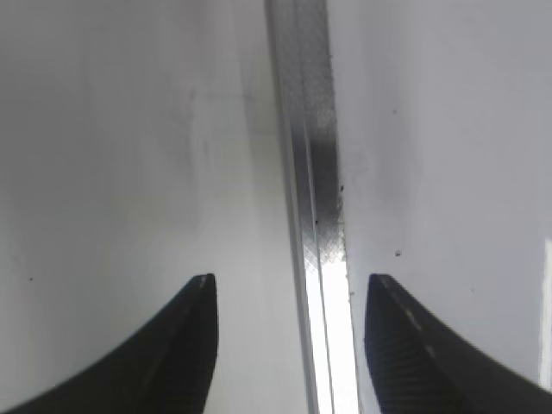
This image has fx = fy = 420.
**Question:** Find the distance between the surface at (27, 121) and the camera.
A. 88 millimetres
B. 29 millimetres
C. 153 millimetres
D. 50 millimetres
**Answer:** C. 153 millimetres

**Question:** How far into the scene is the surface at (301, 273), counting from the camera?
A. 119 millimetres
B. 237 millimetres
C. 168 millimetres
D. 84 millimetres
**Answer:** C. 168 millimetres

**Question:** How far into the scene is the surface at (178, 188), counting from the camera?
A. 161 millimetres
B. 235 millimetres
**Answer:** A. 161 millimetres

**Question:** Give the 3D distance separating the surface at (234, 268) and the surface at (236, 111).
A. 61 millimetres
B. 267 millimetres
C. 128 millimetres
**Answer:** A. 61 millimetres

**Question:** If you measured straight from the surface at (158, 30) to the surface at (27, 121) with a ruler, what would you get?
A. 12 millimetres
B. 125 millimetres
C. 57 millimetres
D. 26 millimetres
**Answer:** C. 57 millimetres

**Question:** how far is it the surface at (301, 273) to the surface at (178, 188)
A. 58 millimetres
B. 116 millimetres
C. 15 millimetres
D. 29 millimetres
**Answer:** A. 58 millimetres

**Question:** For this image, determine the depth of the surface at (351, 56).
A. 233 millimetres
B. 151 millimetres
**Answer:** B. 151 millimetres

